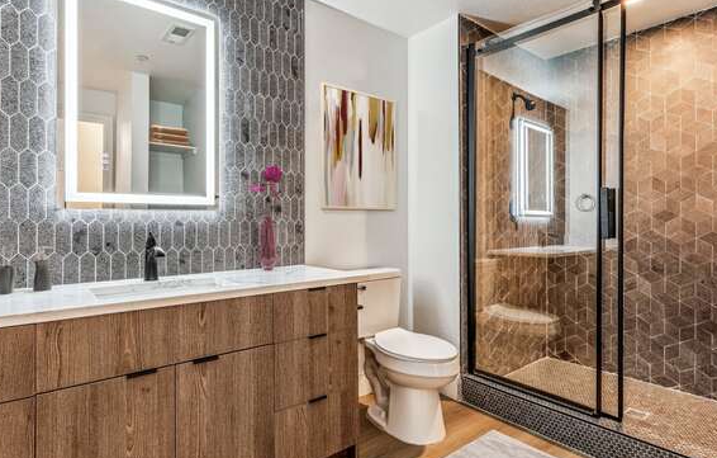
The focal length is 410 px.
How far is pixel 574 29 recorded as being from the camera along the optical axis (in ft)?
7.27

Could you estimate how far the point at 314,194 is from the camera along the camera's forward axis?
2469 mm

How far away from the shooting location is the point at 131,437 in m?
1.34

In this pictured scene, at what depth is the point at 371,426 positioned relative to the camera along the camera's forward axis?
90.6 inches

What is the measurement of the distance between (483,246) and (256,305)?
1.62 metres

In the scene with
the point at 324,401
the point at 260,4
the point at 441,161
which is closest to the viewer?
the point at 324,401

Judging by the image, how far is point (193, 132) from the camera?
6.64 ft

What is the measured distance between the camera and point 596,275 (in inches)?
85.1

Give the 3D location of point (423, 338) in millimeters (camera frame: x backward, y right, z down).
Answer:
(-2338, 373, 619)

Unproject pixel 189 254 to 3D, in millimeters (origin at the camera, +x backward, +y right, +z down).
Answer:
(-2000, -800, 120)

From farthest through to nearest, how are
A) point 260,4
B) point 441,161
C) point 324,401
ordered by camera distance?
point 441,161
point 260,4
point 324,401

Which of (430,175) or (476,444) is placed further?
(430,175)

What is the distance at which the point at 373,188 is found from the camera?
2.73m

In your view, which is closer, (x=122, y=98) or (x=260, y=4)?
(x=122, y=98)

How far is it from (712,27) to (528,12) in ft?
3.62

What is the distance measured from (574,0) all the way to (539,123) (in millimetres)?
740

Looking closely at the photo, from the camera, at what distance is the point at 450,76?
2.69 meters

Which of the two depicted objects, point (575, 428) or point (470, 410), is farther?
point (470, 410)

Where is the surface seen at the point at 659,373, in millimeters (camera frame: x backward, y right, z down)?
(-2704, 2027, 972)

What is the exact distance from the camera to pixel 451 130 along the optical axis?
268cm

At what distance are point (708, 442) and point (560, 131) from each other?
5.90 ft

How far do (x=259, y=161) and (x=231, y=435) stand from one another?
132cm

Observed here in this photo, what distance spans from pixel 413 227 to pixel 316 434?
1.58 metres
